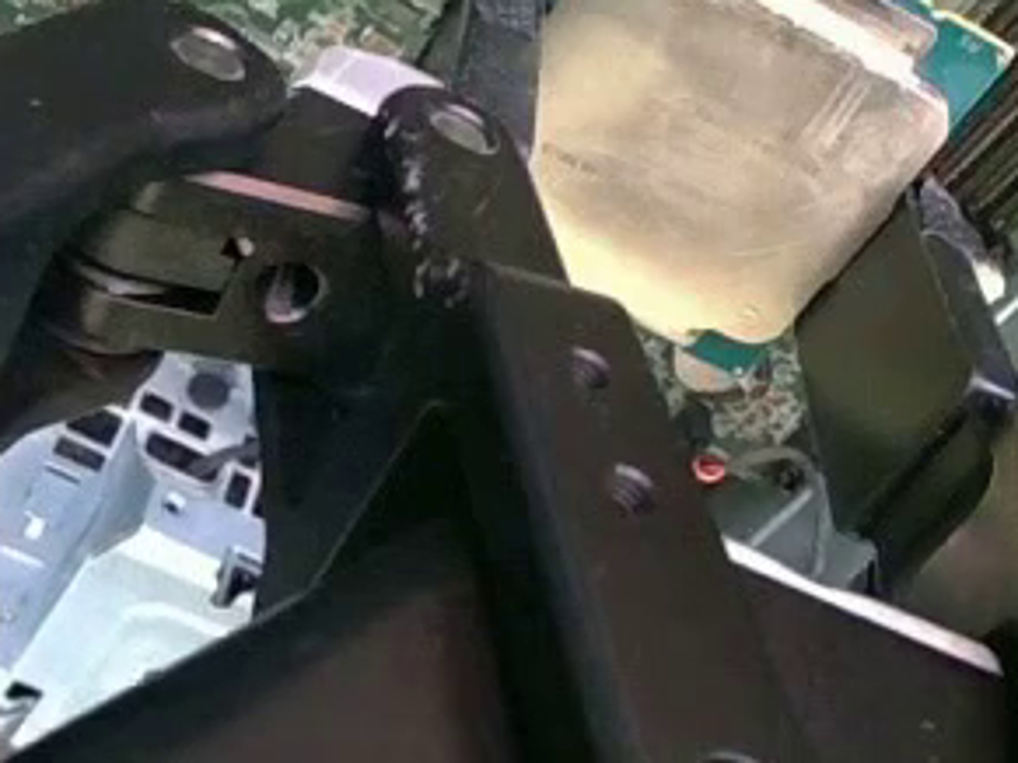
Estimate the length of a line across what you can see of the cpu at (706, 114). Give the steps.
Real span ≈ 4.2 cm
Edge pixels: (543, 18), (883, 219)
Span in pixels = √((883 − 543)² + (219 − 18)²) = 395 px
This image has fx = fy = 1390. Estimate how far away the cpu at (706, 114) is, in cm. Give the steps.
Distance from the camera = focal length × real span / span in pixels = 1390 × 4.2 / 395 = 14.8 cm
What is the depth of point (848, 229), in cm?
15.0
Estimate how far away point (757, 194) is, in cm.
14.7
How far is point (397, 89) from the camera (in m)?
0.118
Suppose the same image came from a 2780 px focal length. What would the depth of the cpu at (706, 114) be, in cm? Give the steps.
Distance from the camera = focal length × real span / span in pixels = 2780 × 4.2 / 395 = 29.6 cm
